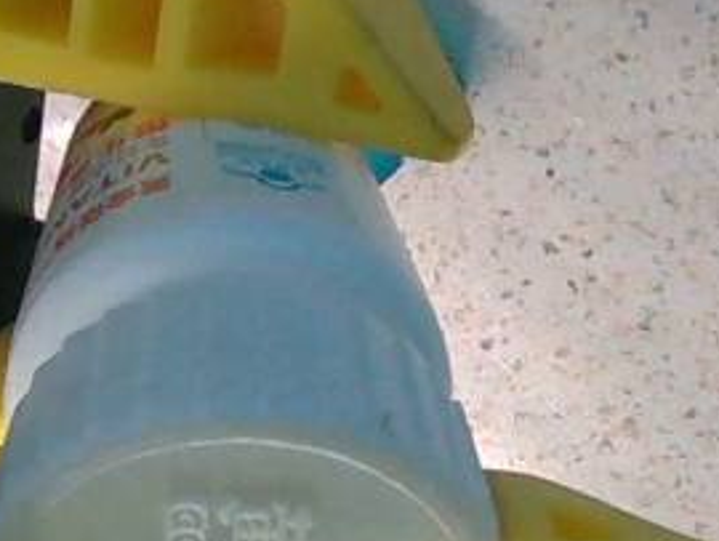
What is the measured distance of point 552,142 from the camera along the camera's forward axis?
0.282 metres

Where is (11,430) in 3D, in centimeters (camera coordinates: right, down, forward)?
(-2.7, 1.3, 8.1)

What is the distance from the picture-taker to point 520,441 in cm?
31.2

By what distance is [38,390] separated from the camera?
83mm

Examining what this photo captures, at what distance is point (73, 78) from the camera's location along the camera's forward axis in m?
0.112

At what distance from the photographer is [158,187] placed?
99mm

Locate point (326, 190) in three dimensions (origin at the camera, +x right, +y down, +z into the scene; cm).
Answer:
(-0.3, -0.8, 10.4)

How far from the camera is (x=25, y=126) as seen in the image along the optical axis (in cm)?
17.1

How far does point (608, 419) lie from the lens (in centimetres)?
30.3

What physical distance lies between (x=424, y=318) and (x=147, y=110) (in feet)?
0.138

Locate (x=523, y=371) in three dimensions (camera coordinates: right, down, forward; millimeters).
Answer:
(45, 28, 306)

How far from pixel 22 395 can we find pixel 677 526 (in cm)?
25.0

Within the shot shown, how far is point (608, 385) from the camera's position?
30.0 centimetres

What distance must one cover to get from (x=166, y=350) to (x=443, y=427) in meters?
0.022

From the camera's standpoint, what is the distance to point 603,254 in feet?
0.947
